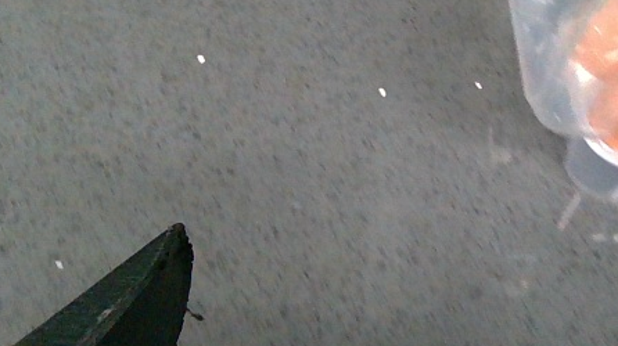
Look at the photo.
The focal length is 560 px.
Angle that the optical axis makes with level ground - 56°
